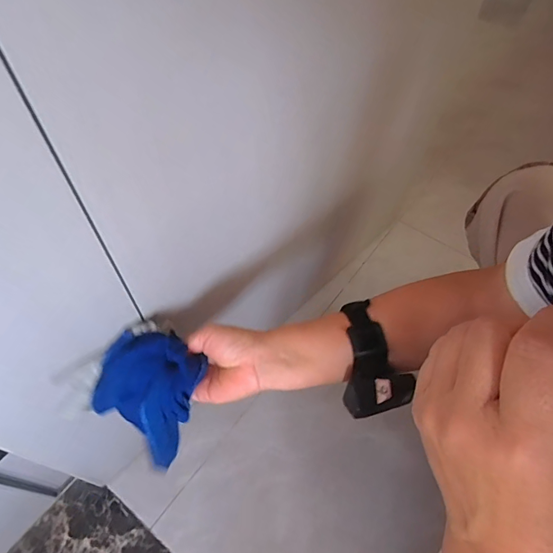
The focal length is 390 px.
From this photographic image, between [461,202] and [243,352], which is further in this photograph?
[461,202]

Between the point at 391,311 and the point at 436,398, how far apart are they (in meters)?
0.207

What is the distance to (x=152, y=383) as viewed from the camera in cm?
39.3

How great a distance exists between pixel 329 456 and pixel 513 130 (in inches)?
41.81

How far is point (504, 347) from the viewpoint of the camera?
0.171 metres

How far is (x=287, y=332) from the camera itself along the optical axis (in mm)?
409

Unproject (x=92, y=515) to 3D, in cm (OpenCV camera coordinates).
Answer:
(-27.2, 35.4, 58.9)

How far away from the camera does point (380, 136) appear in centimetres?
110.0

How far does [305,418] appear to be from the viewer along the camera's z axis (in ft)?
2.200

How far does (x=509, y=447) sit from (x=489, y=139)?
119.4 centimetres

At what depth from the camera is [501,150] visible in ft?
3.663

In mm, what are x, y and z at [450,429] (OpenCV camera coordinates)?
(77, 68, 173)

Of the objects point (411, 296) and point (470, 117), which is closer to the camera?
point (411, 296)

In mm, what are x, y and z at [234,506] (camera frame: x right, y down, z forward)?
(-65, 352, 605)

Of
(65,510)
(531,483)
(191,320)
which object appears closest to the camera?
(531,483)

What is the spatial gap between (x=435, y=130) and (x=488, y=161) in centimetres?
17.4

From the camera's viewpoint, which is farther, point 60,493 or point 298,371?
point 60,493

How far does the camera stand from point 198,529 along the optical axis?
58.3cm

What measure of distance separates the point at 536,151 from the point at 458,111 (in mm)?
257

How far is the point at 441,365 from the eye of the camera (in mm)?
197

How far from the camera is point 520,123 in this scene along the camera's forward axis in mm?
1143

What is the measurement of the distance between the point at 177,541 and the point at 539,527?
56.2 cm

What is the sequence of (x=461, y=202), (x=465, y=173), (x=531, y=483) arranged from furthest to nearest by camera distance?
1. (x=465, y=173)
2. (x=461, y=202)
3. (x=531, y=483)
